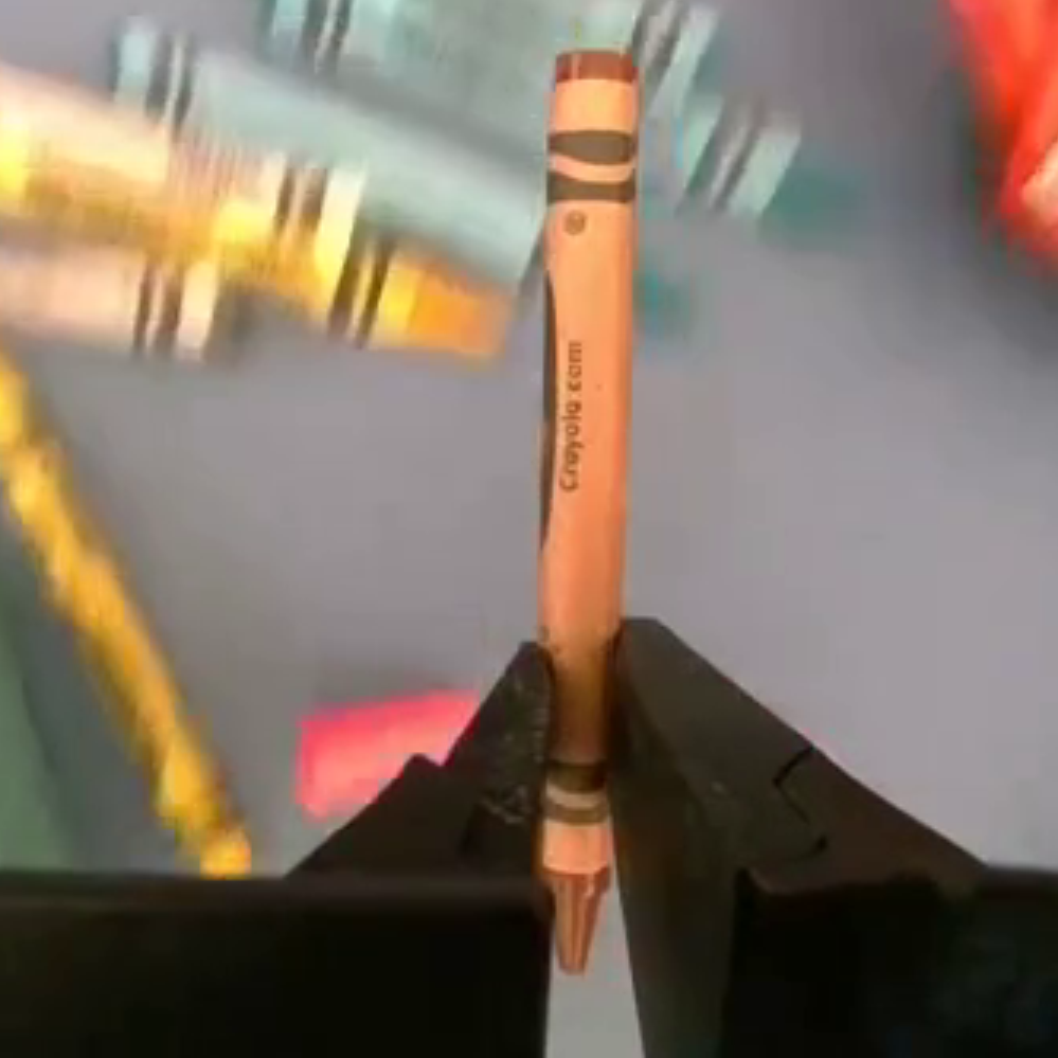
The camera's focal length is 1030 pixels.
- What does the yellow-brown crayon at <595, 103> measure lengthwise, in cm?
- roughly 8 centimeters
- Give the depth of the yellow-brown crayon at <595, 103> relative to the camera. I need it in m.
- roughly 0.09 meters
